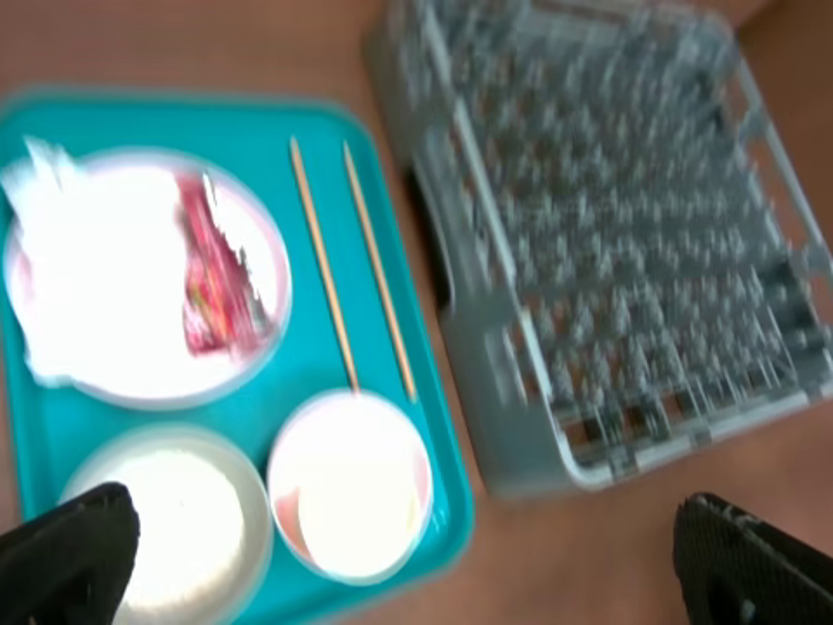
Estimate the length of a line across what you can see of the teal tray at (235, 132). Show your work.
Actual size: about 30.4 cm
Opposite edges: (6, 377), (425, 325)
Size in pixels = sqrt((425 - 6)^2 + (377 - 325)^2) = 422 px
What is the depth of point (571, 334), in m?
0.566
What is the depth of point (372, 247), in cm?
50.4
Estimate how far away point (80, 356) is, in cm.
36.6
